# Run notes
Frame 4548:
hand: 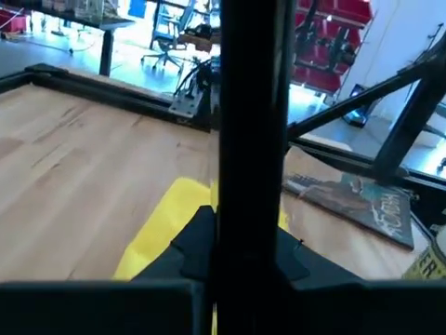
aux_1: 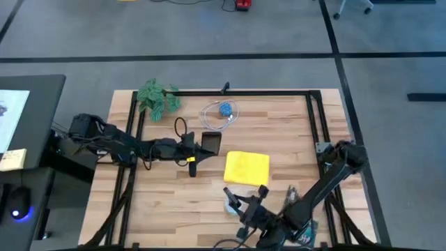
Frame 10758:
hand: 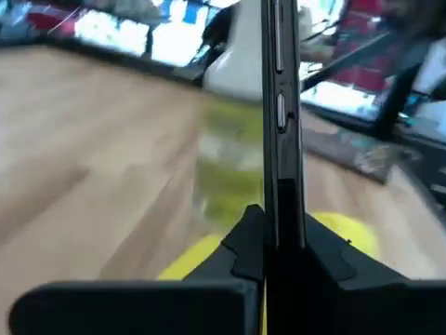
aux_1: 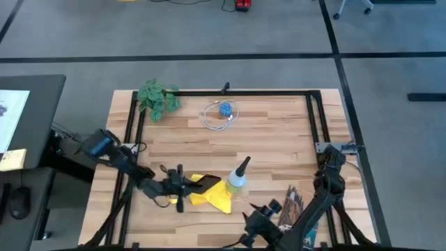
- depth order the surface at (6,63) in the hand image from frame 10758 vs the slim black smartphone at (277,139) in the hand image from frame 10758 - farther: surface at (6,63) in the hand image from frame 10758
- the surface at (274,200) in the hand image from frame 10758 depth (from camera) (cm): 8
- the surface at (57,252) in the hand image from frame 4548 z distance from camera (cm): 26
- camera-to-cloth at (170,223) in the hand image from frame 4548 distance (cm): 32
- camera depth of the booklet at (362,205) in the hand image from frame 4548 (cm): 49
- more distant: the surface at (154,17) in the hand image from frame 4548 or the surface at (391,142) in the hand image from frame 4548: surface at (154,17) in the hand image from frame 4548
